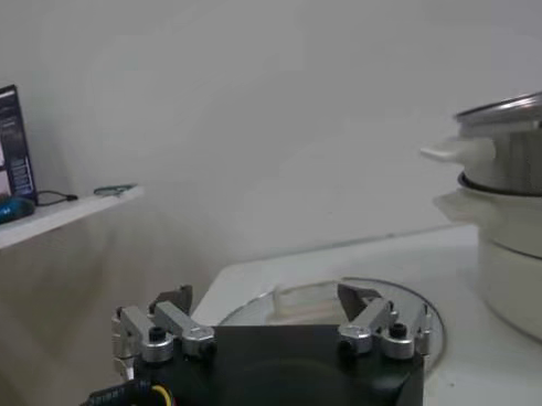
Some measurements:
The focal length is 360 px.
Question: The spot at (25, 344) vs the spot at (421, 142): how much deeper into the scene is the first?
1. 6 inches
2. 13 inches
3. 9 inches
Answer: 3

Question: The spot at (221, 98) vs the spot at (445, 345): how much deeper into the scene is the first?
1. 14 inches
2. 8 inches
3. 5 inches
Answer: 1

Question: the depth at the spot at (13, 94)?
1. 13 inches
2. 60 inches
3. 132 inches
4. 28 inches
Answer: 4

